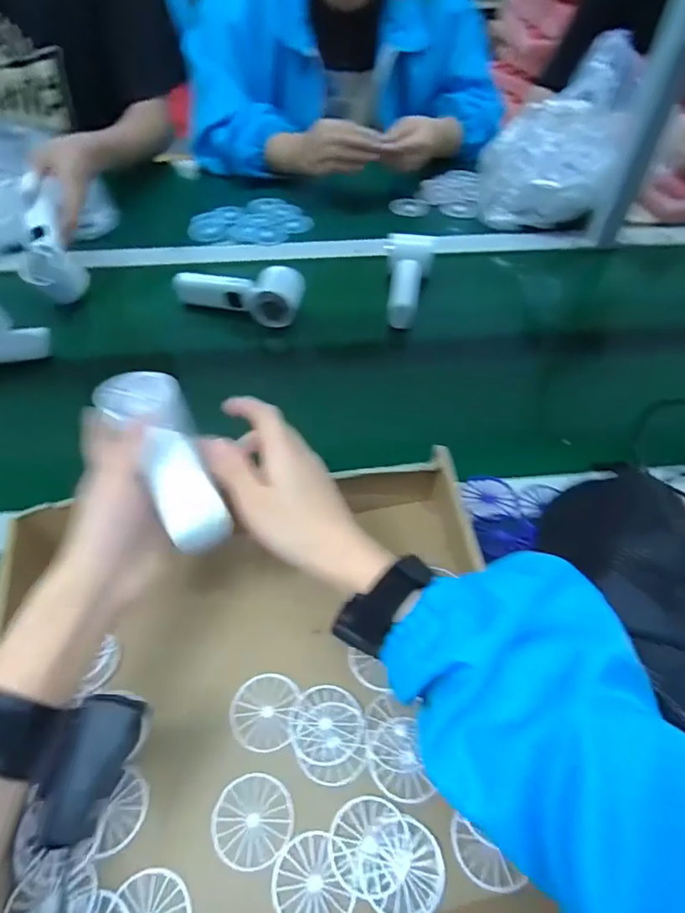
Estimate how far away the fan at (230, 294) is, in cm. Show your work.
Opposite edges: (173, 287), (305, 287)
Physical span ≈ 17.2 cm
Span in the image = 305 − 173 = 132 px
Focal length ≈ 520 px
Distance = focal length × physical span / span in the image = 520 × 17.2 / 132 = 67.8 cm
